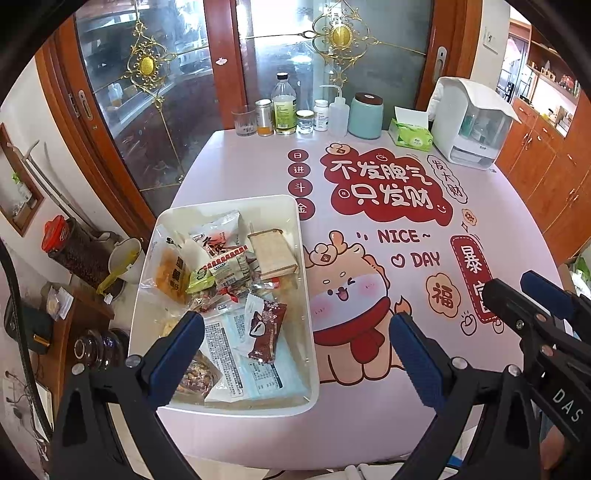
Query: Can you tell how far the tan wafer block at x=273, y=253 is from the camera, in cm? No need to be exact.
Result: 35cm
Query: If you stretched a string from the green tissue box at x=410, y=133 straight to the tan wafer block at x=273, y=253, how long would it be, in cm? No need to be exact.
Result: 59cm
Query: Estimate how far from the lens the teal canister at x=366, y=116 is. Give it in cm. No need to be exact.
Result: 57cm
